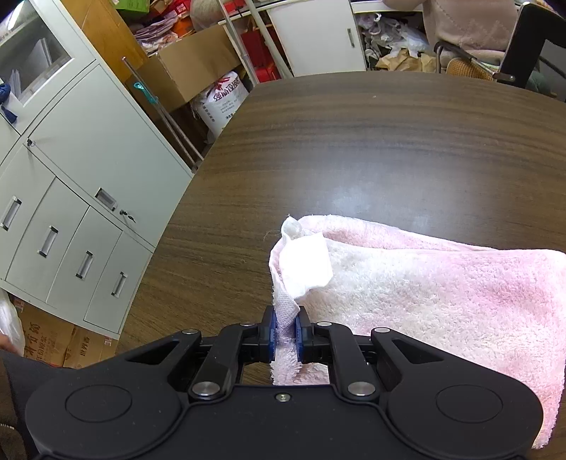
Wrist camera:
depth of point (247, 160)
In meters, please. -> Somewhere near 0.324 meters.
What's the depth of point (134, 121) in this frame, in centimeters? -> About 85.0 centimeters.
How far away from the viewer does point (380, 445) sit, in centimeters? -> It's roughly 3.8 centimeters from the lens.
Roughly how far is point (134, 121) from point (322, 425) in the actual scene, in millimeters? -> ~1150 millimeters
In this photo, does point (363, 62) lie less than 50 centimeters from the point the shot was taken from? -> Nope.
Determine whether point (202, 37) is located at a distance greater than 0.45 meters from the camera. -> Yep.
